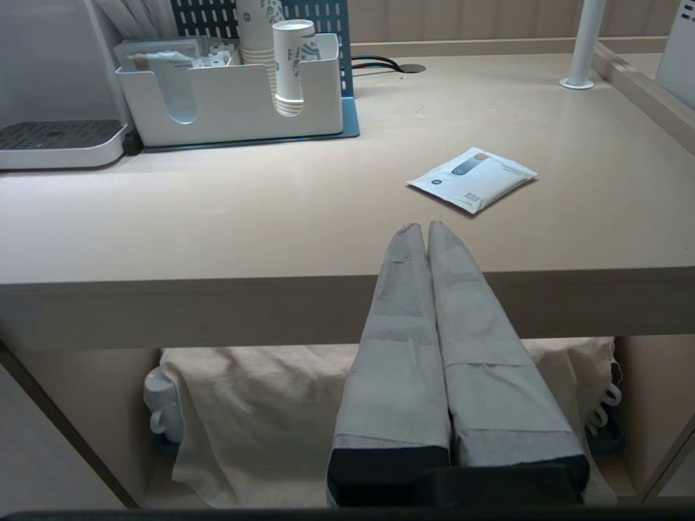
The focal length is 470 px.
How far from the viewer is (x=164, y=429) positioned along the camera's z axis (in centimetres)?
77.5

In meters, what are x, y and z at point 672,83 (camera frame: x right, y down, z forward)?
(0.490, -0.268, 0.671)

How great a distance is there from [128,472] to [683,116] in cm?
96.5

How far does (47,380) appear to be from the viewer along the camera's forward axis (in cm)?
59.0

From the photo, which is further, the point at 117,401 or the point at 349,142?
the point at 117,401

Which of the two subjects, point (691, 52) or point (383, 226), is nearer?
point (383, 226)

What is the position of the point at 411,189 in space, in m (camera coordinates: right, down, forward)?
(0.075, -0.082, 0.543)

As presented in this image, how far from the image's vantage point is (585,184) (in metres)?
0.529

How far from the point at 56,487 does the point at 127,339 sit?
14.51 inches

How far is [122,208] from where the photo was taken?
0.555m

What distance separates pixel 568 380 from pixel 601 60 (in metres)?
0.575

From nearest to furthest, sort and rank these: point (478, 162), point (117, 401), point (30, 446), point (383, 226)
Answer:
point (383, 226) < point (478, 162) < point (30, 446) < point (117, 401)

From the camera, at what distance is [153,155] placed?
661 mm

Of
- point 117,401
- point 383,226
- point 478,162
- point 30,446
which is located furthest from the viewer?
point 117,401

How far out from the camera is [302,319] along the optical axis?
472 mm

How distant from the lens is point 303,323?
0.477 meters

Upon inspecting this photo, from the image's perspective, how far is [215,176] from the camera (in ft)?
1.970

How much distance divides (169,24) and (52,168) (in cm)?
24.3

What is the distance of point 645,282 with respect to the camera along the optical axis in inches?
16.49

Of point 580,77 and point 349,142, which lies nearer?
point 349,142

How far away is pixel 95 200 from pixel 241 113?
21.1 centimetres

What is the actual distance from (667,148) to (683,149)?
0.019 metres

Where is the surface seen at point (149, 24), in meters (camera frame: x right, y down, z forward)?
(-0.255, -0.305, 0.631)
